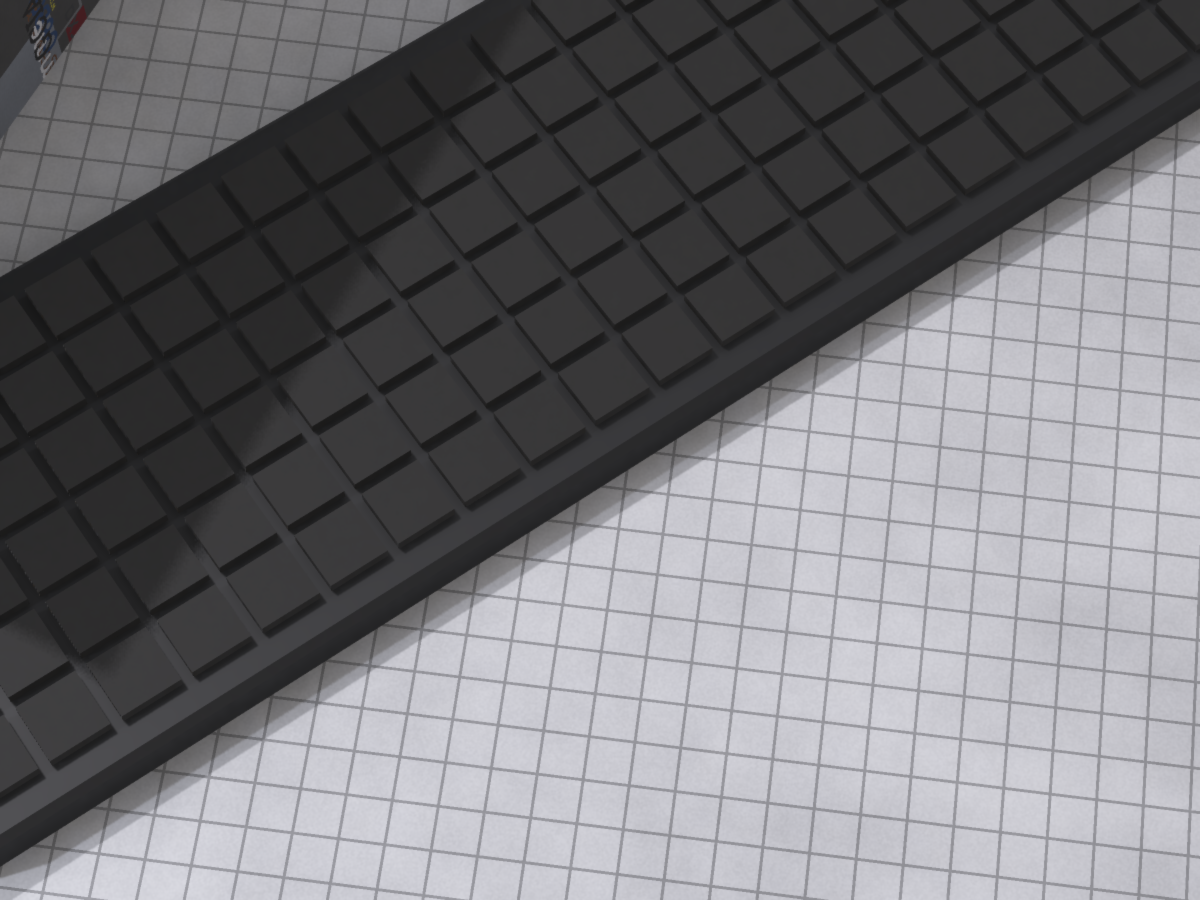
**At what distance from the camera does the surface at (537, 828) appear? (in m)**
0.657 metres

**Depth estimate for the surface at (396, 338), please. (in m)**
0.695 metres

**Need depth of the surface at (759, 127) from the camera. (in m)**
0.722 metres

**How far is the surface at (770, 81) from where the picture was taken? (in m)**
0.731 metres

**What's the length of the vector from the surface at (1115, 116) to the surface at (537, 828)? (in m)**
0.238 metres

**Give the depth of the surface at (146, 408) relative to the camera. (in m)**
0.686 metres

